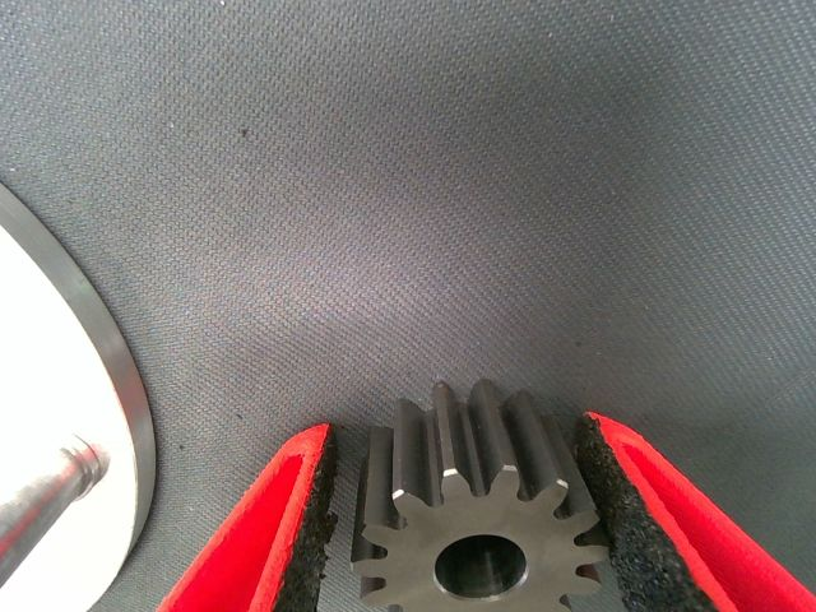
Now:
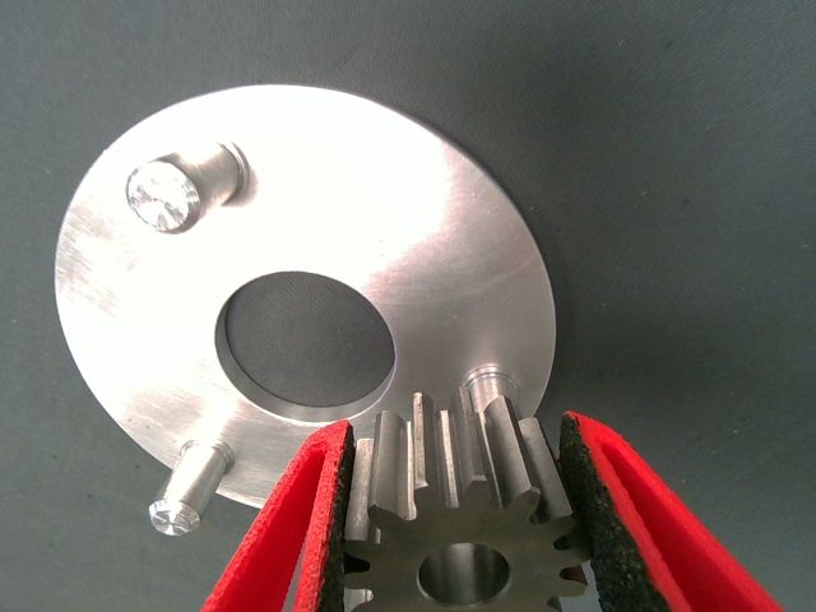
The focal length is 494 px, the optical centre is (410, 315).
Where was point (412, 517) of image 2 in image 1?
moved
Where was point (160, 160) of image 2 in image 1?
out of view
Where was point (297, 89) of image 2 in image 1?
out of view
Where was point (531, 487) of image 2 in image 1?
on the gripper
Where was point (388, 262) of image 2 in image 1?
out of view
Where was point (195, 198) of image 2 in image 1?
out of view
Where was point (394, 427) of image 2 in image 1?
on the gripper
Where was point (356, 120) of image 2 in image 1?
out of view
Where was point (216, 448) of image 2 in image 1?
out of view
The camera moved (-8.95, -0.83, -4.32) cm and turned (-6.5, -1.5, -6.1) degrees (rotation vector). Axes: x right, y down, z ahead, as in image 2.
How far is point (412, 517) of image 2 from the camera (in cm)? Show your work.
Same point in image 1: it moved, so can't triangulate
Depth ≈ 7.3 cm
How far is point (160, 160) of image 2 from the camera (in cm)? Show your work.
Same point in image 1: out of view, so can't triangulate
Depth ≈ 9.1 cm
